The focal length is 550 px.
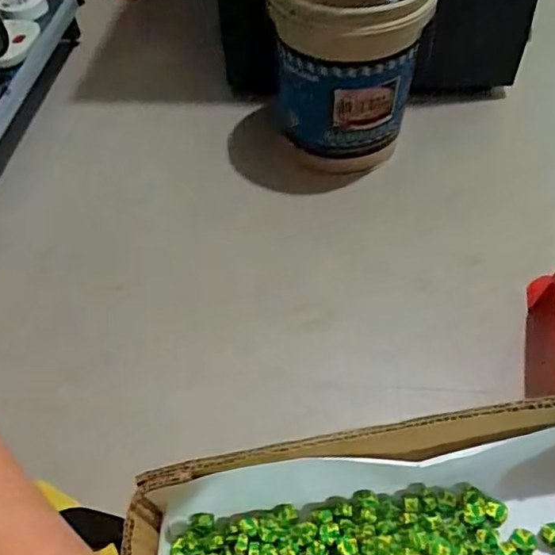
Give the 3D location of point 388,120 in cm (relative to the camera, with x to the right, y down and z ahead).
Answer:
(20.3, -28.6, 103.2)

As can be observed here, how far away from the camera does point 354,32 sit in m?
0.88

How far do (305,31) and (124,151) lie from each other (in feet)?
1.50

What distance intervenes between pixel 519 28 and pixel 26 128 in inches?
39.27

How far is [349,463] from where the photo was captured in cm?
30.0

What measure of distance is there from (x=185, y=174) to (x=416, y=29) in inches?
20.24

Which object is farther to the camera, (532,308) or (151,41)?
(151,41)

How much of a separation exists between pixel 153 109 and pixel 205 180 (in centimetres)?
25.6

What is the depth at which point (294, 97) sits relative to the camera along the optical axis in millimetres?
1015

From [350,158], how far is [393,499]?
2.814 feet

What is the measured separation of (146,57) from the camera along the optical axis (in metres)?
1.32

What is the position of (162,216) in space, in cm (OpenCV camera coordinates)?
(-22.9, -11.9, 109.3)

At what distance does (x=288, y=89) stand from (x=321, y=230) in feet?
0.86

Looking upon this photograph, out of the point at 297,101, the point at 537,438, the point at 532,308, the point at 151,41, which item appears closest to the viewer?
the point at 537,438

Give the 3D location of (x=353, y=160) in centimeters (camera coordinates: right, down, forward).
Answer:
(14.7, -22.8, 109.4)

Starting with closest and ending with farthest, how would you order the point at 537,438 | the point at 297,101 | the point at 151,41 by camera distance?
1. the point at 537,438
2. the point at 297,101
3. the point at 151,41

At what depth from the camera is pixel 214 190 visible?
1.12 metres

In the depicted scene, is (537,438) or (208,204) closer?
(537,438)

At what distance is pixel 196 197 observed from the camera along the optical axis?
3.666ft

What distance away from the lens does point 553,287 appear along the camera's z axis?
2.790 ft

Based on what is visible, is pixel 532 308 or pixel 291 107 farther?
pixel 291 107

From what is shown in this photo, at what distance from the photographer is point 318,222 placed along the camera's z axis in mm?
1077

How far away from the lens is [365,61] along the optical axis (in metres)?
0.93
